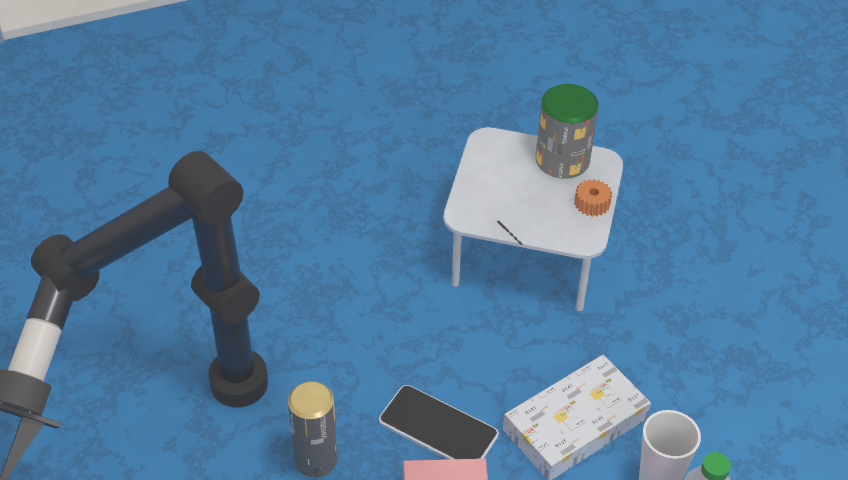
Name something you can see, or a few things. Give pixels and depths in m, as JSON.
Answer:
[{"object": "can", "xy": [566, 130], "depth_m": 1.733}, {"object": "phone", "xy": [437, 425], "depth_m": 1.684}]

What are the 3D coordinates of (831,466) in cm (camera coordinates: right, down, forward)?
(50.2, 27.9, 166.2)

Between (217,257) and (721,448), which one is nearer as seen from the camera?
(217,257)

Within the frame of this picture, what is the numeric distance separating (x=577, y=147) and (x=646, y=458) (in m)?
0.42

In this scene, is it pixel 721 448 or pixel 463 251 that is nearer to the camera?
pixel 721 448

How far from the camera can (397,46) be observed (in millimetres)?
2178

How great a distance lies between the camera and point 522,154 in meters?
1.83

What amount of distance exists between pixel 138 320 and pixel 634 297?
0.67 m

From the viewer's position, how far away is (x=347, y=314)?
181.0 cm

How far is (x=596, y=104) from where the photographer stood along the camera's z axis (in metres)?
1.74

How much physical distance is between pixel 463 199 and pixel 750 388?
0.44 meters

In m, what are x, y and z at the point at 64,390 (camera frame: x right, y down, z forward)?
(-0.458, 0.192, 1.721)

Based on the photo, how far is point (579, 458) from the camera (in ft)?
5.42

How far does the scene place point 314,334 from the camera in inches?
70.35

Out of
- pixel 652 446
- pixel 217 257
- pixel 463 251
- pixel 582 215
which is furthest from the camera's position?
pixel 463 251

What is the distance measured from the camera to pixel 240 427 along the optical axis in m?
1.69

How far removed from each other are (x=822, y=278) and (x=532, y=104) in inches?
20.34

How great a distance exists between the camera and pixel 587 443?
5.374ft
